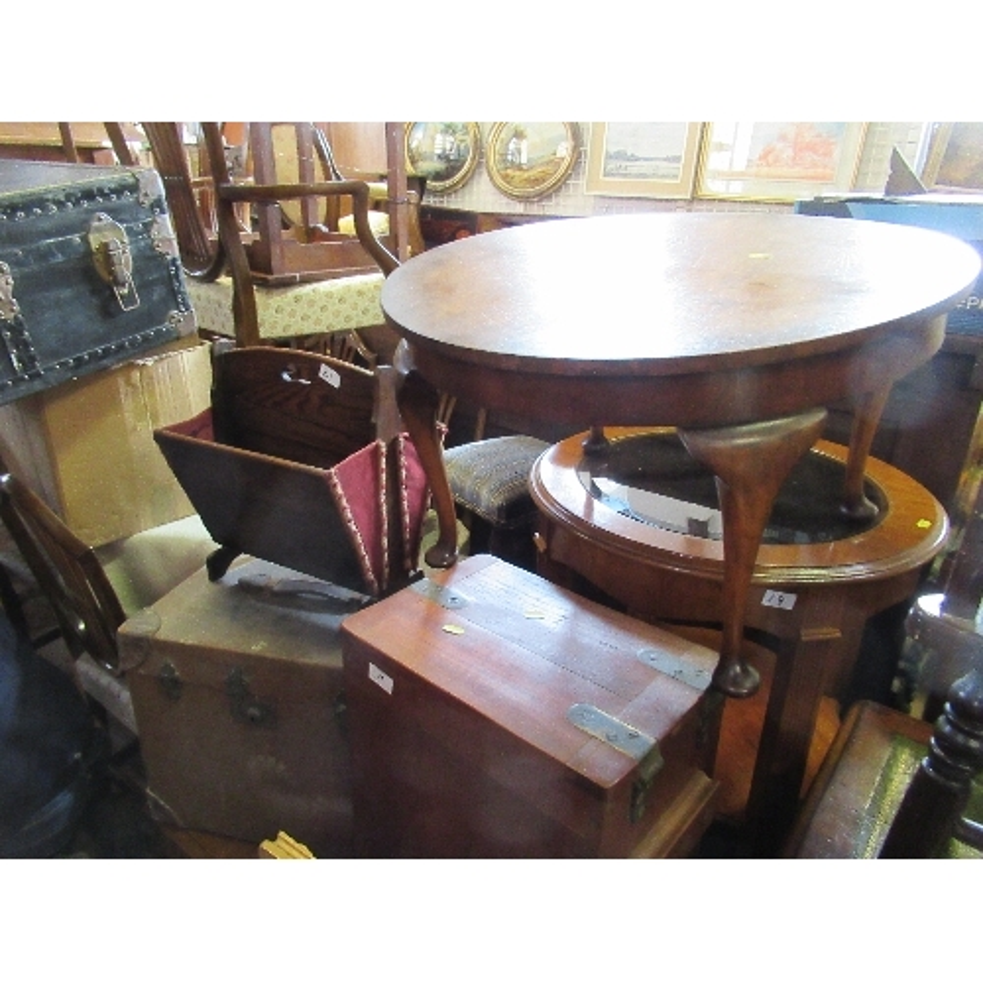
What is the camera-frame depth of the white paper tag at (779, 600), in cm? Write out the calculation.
Opposite edges: (762, 597), (795, 602)
Real size parallel to the image plane ≈ 5.2 cm
Size in pixels = √((795 - 762)² + (602 - 597)²) = 33 px
Focal length ≈ 720 px
Depth = focal length × real size / size in pixels = 720 × 5.2 / 33 = 113.5 cm
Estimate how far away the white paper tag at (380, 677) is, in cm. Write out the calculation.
Opposite edges: (367, 668), (393, 689)
Real size parallel to the image plane ≈ 4.5 cm
Size in pixels = √((393 - 367)² + (689 - 668)²) = 33 px
Depth = focal length × real size / size in pixels = 720 × 4.5 / 33 = 98.2 cm
